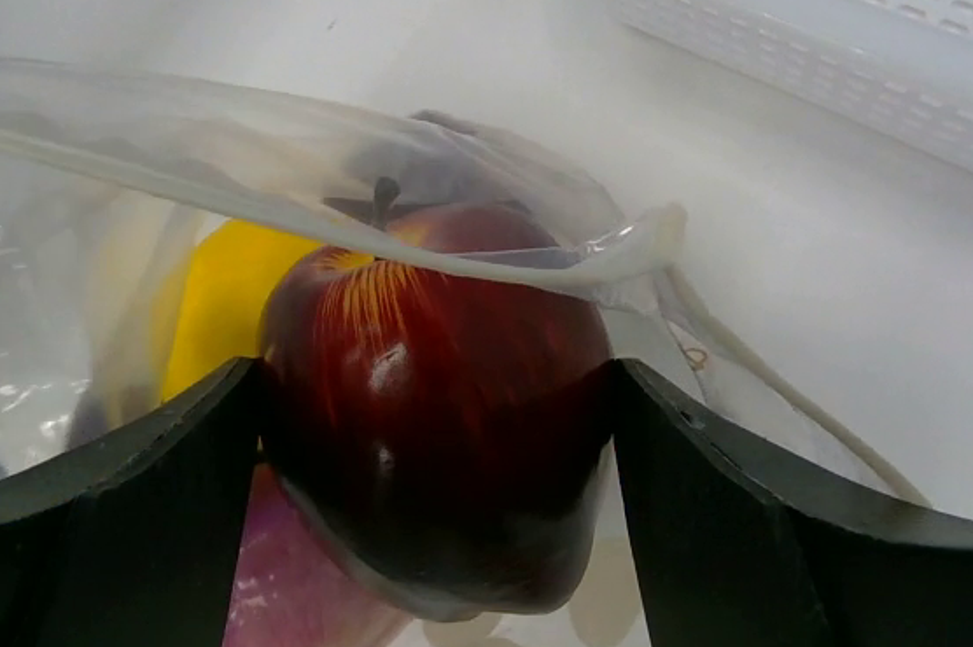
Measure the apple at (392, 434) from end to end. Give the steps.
Physical size ≈ 6.5 cm
Opposite edges: (268, 410), (601, 477)
Size in the image = √((601 - 268)² + (477 - 410)²) = 340 px
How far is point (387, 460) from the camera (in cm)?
11.6
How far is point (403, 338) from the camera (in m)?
0.117
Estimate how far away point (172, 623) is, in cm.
9.5
